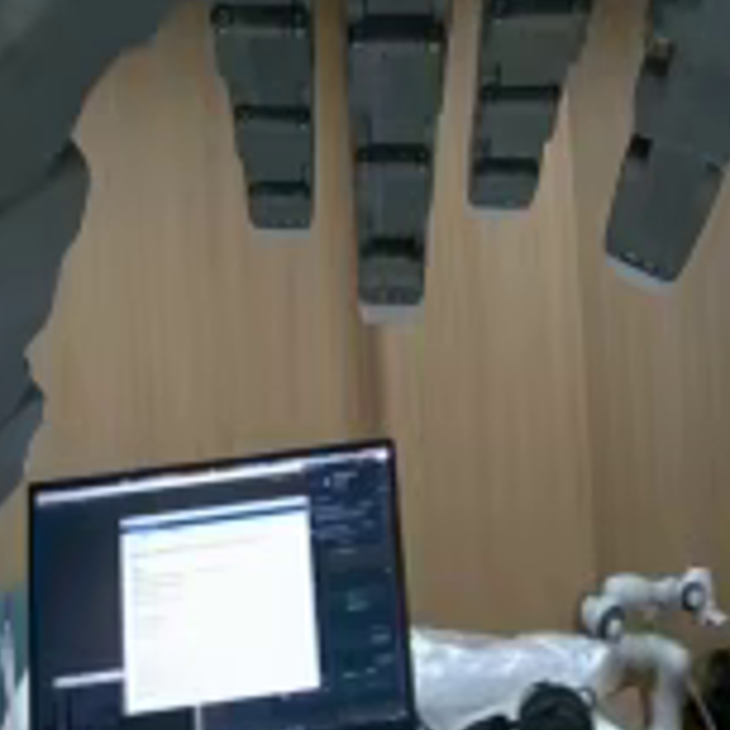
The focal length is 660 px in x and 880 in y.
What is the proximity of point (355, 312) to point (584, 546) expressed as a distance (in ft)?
3.90

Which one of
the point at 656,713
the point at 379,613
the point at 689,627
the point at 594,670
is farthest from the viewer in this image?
the point at 689,627

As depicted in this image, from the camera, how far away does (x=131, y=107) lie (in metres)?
2.66

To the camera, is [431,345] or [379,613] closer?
[379,613]

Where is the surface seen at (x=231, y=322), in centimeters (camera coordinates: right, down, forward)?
(-54.5, -12.9, 267.9)

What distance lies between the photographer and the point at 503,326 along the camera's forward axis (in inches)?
104.81

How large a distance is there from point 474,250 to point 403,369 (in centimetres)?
47.7

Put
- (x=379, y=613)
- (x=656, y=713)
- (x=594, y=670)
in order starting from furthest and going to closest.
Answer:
1. (x=656, y=713)
2. (x=594, y=670)
3. (x=379, y=613)

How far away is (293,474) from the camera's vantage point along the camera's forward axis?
38.36 inches

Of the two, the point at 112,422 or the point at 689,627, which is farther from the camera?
the point at 689,627

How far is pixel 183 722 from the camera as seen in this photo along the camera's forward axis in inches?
35.38

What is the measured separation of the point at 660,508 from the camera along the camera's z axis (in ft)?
9.90

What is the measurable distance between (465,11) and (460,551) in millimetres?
1658

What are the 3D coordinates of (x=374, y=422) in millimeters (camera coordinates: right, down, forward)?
(40, 184, 2754)

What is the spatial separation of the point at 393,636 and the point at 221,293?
6.305ft

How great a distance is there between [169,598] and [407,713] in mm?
366

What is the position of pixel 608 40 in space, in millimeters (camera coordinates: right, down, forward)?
(1177, -1180, 3243)

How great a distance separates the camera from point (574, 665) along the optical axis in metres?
1.09

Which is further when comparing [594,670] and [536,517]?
[536,517]

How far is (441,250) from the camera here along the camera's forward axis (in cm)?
264.1

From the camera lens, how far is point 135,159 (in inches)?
104.22

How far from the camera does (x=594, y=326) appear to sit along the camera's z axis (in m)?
3.05

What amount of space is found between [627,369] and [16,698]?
2696 millimetres
